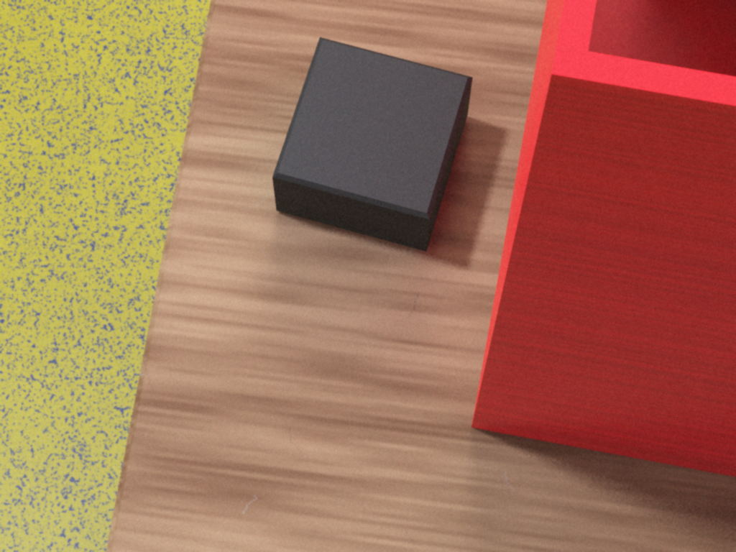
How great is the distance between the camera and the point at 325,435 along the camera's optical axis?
0.485 metres

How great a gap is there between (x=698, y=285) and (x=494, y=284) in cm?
15.1

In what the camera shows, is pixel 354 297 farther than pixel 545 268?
Yes

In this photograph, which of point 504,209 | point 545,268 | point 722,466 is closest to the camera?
point 545,268

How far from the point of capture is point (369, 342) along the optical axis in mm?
494

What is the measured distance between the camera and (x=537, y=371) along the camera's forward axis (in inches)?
16.79

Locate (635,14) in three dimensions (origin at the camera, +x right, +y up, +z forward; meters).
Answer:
(0.082, 0.081, 0.528)

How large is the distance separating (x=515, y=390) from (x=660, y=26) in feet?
0.473

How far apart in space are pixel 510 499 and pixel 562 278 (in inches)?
5.14

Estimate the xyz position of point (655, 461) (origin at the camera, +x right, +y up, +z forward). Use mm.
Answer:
(81, -52, 482)

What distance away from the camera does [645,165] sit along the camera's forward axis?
304 millimetres

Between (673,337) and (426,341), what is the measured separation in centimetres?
12.2

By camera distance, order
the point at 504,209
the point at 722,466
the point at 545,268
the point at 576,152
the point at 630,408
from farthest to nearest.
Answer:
1. the point at 504,209
2. the point at 722,466
3. the point at 630,408
4. the point at 545,268
5. the point at 576,152

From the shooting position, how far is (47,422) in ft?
4.756

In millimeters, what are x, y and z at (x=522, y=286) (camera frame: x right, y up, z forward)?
(34, -2, 372)

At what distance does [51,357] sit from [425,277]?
39.89 inches

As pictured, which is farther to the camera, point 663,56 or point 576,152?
point 663,56

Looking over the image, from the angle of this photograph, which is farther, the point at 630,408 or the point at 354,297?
the point at 354,297

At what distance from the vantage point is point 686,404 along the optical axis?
0.428 metres

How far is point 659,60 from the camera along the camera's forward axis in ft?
1.714

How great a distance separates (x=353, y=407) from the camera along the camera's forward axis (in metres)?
0.487

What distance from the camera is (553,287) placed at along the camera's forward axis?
0.370m

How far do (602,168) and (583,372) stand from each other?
12.0 centimetres
